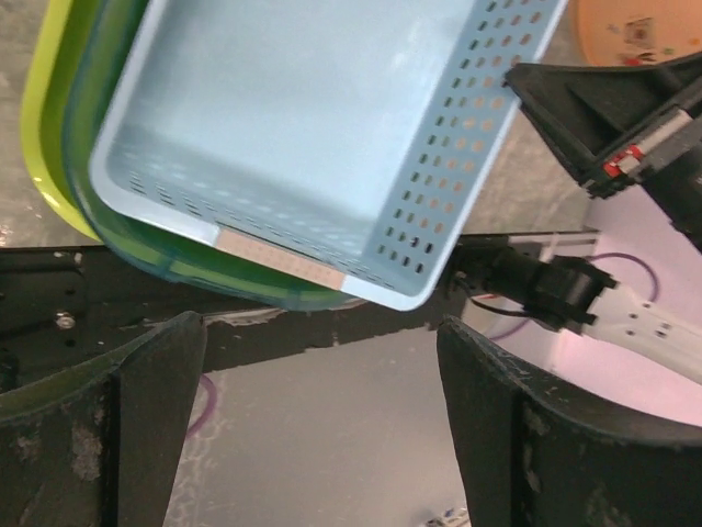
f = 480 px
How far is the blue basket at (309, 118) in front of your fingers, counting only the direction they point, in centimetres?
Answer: 22.2 cm
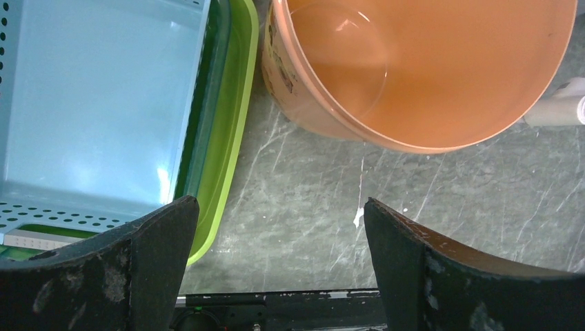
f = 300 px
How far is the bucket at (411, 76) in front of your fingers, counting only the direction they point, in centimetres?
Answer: 27.0 cm
